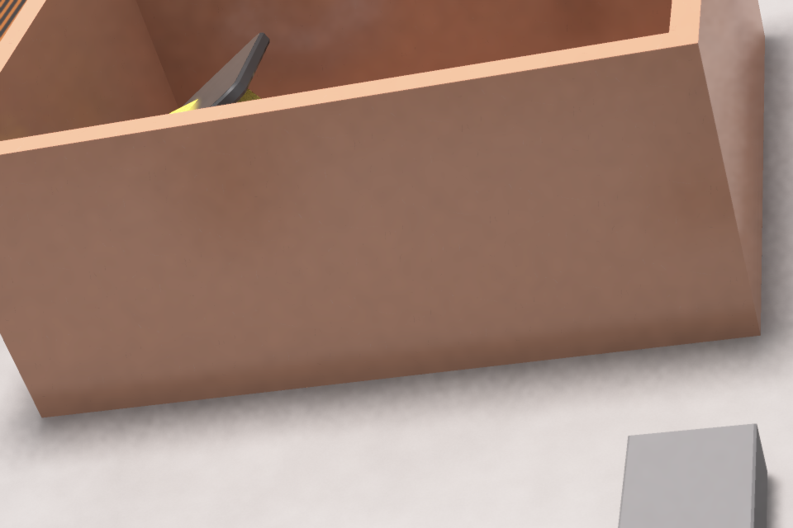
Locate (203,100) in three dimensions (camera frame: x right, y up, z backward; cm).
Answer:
(-11.1, 9.4, -109.3)

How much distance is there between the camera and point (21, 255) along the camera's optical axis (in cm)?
99.3

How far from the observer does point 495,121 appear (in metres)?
0.897

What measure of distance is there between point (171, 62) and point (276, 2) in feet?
0.290

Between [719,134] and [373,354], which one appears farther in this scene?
[373,354]

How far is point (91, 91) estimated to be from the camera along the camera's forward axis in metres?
1.144

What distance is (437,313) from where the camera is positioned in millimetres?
972

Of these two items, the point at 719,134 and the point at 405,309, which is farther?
the point at 405,309

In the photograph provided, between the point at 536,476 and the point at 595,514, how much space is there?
43 millimetres

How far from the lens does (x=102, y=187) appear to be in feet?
3.143

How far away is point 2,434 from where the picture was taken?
1.059 m

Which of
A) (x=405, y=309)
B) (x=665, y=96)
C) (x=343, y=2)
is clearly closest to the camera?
(x=665, y=96)

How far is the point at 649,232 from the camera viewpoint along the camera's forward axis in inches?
36.23

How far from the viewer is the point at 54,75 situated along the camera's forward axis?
110.0 cm

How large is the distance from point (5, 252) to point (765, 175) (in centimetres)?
41.8

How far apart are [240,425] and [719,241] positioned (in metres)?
0.272

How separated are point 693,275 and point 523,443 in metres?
0.117

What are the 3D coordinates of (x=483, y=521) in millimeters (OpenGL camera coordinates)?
(41, -121, -891)

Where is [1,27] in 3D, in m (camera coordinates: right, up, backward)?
(-0.771, 0.462, -3.705)

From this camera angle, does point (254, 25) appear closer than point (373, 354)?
No

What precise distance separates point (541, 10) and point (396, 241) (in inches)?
11.44

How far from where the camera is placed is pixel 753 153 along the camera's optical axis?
40.44 inches

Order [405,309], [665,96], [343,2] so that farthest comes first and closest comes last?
[343,2], [405,309], [665,96]
